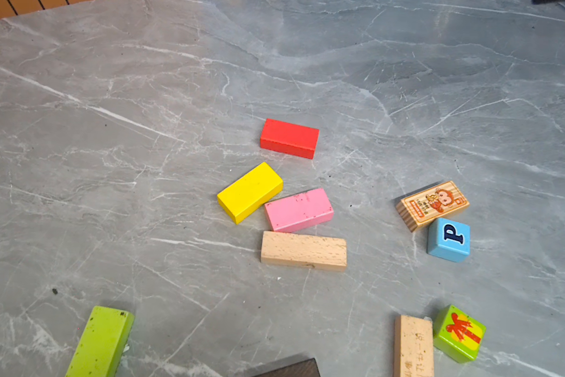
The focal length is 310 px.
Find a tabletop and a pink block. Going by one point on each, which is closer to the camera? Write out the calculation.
Tabletop: pixel (29, 165), depth ≈ 33.3 cm
Pink block: pixel (298, 208), depth ≈ 29.3 cm
Compare the depths: 29.3 < 33.3
Answer: pink block
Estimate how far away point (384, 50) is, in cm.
42.8
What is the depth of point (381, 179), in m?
0.33
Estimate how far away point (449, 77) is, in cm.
40.2
